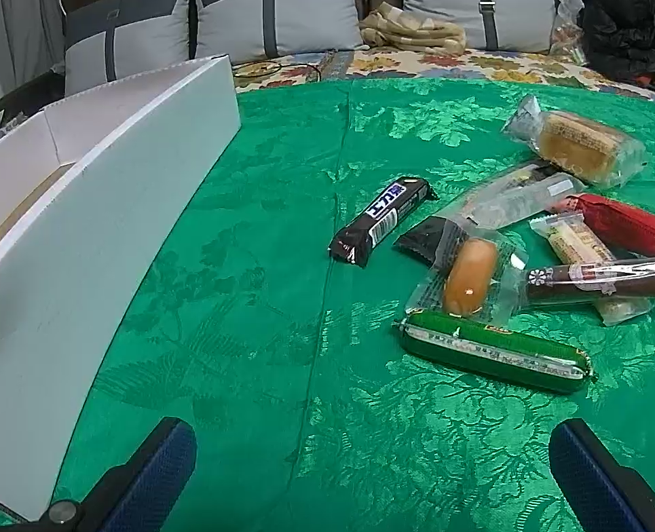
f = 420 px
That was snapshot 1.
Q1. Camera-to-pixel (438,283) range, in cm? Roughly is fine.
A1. 24 cm

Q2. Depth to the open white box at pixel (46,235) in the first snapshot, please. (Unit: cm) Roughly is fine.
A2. 19 cm

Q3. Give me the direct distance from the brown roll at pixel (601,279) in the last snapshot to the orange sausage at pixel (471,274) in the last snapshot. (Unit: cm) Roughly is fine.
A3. 8 cm

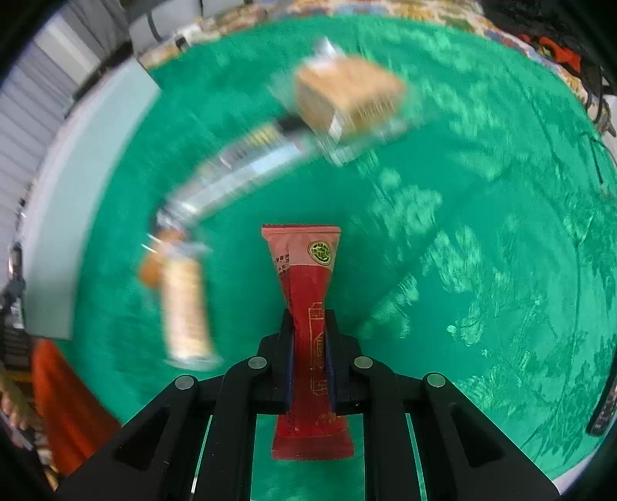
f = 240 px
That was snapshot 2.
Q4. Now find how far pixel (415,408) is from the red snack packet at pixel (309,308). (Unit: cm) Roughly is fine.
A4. 6 cm

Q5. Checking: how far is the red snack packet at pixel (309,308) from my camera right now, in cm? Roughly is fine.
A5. 11 cm

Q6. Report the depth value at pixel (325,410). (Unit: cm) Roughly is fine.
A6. 9 cm

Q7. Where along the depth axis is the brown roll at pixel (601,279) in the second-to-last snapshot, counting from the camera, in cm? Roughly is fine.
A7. 20 cm

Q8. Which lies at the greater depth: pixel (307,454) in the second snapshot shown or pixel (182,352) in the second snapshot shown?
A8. pixel (182,352) in the second snapshot shown

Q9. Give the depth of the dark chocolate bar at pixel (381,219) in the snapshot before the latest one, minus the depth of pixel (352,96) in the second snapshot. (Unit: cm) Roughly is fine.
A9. 15 cm

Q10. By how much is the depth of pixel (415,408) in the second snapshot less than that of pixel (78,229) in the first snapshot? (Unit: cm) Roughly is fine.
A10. 15 cm

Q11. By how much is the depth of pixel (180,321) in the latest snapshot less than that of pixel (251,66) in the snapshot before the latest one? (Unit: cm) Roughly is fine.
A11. 101 cm

